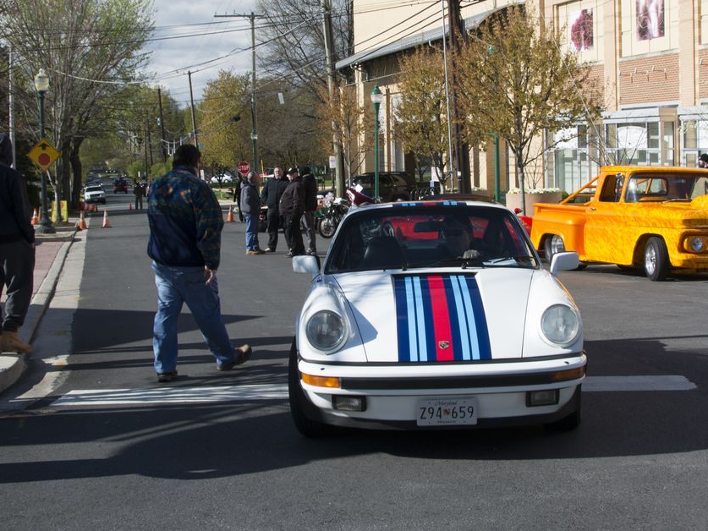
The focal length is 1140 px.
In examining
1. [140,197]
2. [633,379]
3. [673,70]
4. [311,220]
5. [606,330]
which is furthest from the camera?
[140,197]

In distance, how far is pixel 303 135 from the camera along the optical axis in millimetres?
73276

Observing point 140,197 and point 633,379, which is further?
point 140,197

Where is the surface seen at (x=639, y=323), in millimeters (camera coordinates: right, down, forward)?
(2945, 596, 11678)

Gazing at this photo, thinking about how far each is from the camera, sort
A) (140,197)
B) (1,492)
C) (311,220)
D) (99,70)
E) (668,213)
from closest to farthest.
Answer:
1. (1,492)
2. (668,213)
3. (311,220)
4. (99,70)
5. (140,197)

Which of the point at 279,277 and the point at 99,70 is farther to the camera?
the point at 99,70

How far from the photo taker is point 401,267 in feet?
24.6

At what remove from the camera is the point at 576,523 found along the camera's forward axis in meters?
5.16

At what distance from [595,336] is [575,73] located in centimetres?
2042

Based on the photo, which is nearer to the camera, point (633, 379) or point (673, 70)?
point (633, 379)

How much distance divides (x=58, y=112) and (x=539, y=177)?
1797cm

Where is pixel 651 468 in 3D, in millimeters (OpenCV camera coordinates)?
(1580, 1076, 6030)

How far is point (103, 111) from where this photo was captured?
49.5 metres

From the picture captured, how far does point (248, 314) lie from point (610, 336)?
4.42 m

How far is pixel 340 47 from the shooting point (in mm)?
72628

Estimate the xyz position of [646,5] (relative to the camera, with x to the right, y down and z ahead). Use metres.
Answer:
(8.38, -7.44, 31.93)

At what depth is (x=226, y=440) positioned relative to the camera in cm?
700

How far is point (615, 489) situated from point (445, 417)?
1.01 m

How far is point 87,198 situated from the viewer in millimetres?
67058

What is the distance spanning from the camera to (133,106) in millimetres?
52634

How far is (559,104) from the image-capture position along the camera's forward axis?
29.5 metres

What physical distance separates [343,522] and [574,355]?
1.78m

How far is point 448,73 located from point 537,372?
25.7 m
